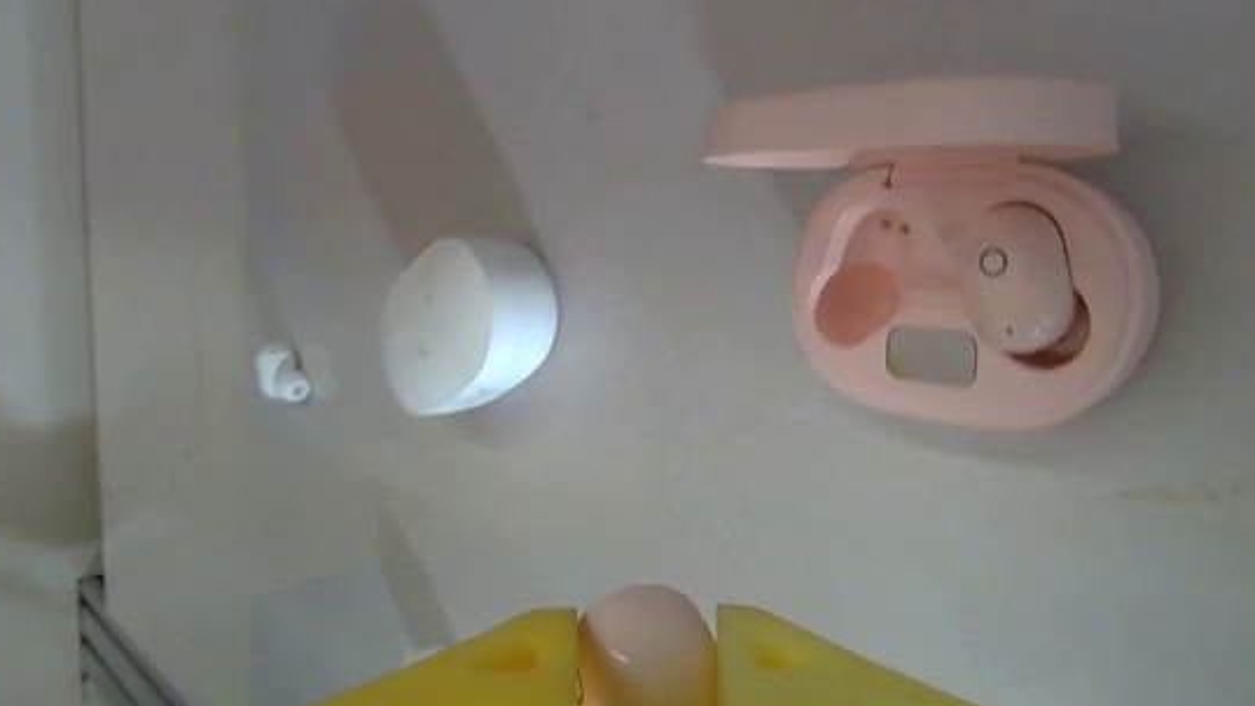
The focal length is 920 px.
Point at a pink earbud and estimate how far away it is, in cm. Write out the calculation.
Position in the image: (1022, 274)
Edge pixels: (1001, 203), (1033, 352)
Apparent size = √((1033 − 1001)² + (352 − 203)²) = 152 px
Real size ≈ 2.2 cm
Distance = focal length × real size / apparent size = 920 × 2.2 / 152 = 13.3 cm
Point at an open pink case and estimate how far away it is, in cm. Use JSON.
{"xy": [975, 291], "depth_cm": 13.7}
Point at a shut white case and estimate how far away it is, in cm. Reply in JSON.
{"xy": [468, 326], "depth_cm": 22.7}
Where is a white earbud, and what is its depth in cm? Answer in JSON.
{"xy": [286, 377], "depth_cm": 35.3}
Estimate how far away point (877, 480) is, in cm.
17.5
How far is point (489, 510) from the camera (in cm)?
27.1
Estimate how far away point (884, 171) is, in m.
0.150
